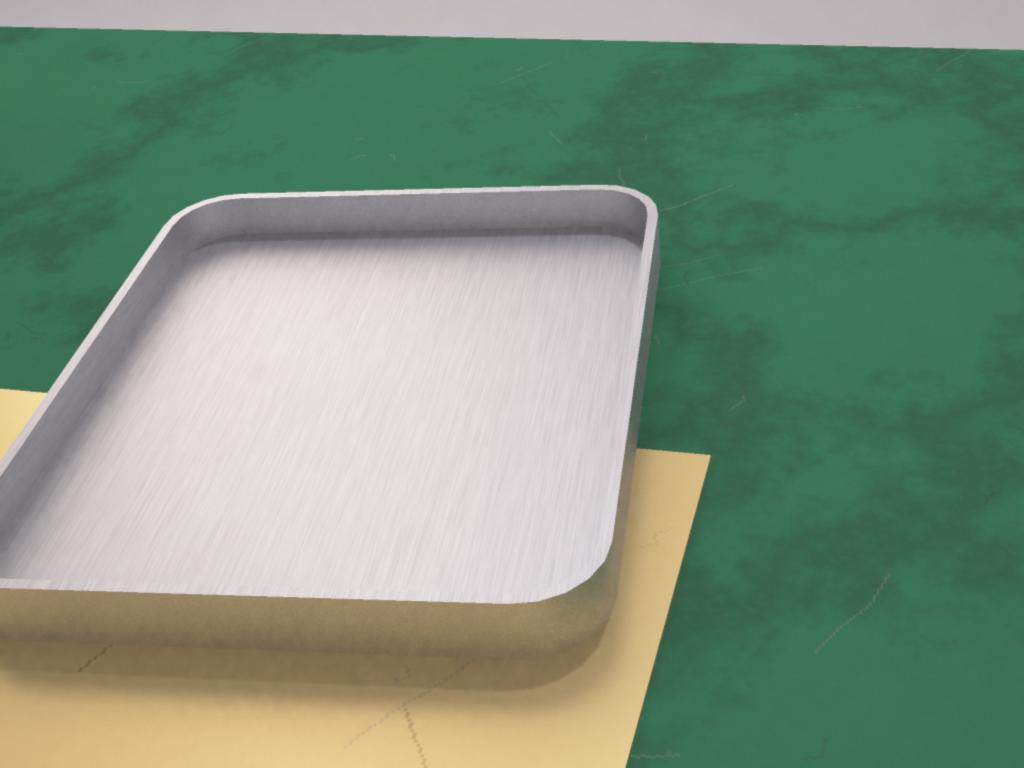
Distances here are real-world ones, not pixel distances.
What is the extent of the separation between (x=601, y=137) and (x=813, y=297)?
4.15 inches

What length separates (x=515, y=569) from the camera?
0.259 m

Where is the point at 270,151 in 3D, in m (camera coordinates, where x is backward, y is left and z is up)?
(-0.426, 0.073, 0.071)

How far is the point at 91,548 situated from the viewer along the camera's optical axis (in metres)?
0.277

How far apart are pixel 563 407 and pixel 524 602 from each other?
7.0 centimetres

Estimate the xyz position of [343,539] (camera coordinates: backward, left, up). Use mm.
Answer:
(-271, 33, -30)

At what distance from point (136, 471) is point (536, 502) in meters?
0.087

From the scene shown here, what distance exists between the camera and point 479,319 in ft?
1.081

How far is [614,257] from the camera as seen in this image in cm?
34.5

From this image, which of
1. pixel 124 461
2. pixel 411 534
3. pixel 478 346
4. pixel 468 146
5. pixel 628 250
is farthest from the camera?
pixel 468 146

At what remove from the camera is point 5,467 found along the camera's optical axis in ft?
0.932

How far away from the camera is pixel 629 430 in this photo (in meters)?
0.275

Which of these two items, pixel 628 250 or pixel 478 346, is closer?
pixel 478 346

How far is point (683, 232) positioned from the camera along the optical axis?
0.360 m

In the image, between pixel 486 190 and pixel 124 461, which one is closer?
pixel 124 461

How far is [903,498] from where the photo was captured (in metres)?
0.269

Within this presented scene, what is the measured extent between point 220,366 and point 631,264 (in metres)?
0.101

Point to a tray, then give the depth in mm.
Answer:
(346, 429), 300 mm
